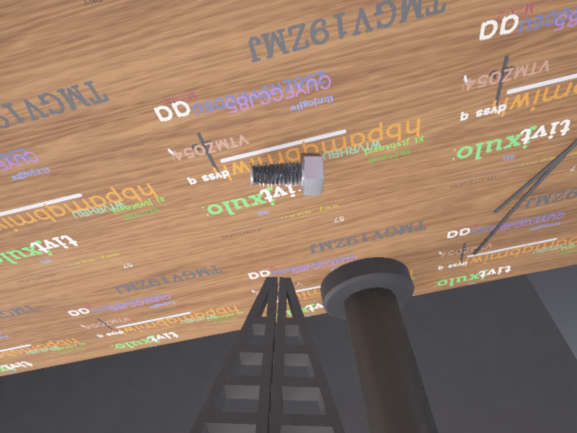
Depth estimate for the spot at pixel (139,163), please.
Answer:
The depth is 24.5 cm.
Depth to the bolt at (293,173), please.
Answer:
I'd say 24.2 cm.
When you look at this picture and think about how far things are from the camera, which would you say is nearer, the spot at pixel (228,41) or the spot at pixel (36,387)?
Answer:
The spot at pixel (228,41), it seems.
